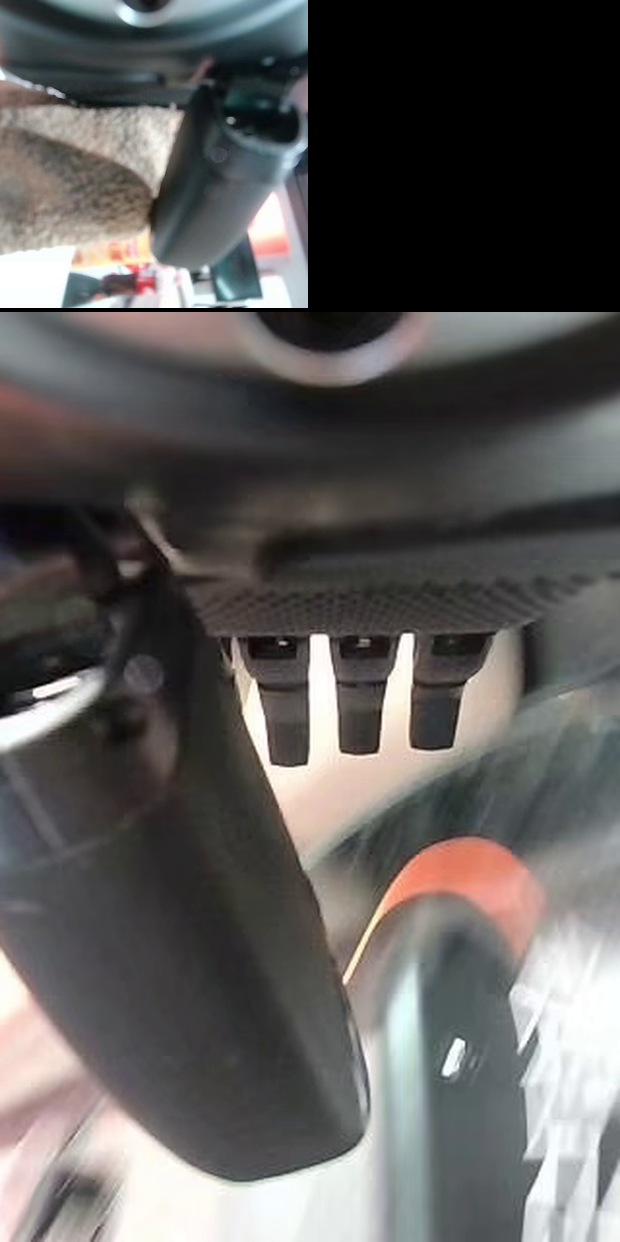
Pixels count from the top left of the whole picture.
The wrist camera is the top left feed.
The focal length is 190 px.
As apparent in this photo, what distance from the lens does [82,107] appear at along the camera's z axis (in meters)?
0.112

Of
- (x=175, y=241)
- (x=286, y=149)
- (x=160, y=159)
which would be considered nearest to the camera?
(x=286, y=149)

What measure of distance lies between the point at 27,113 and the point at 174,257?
0.093 metres

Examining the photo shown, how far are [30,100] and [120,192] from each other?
0.061 meters

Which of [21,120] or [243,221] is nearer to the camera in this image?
[243,221]

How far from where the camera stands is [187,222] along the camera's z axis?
6.5 cm

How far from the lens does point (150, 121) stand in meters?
0.110

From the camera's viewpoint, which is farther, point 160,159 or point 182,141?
point 160,159

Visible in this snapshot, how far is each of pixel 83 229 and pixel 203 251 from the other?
0.164ft

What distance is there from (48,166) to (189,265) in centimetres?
8.1

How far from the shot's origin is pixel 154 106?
4.11 inches

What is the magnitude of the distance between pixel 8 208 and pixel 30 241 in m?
0.021

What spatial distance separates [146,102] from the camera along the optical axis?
84 millimetres

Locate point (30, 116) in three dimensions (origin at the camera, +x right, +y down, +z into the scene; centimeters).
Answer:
(-6.0, -1.8, 9.1)

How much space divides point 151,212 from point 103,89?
0.054 metres

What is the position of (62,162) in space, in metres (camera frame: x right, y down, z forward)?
(-0.048, 0.004, 0.099)

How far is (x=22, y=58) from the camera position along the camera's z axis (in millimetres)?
56

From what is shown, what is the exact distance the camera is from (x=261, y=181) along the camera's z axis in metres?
0.051

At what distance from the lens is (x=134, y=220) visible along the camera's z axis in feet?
0.280

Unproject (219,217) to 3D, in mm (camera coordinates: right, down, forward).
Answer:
(20, 20, 61)

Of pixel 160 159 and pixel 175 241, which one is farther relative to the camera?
pixel 160 159

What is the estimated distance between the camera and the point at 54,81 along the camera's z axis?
0.068m

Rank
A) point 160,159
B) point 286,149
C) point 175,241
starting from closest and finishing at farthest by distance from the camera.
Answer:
point 286,149, point 175,241, point 160,159
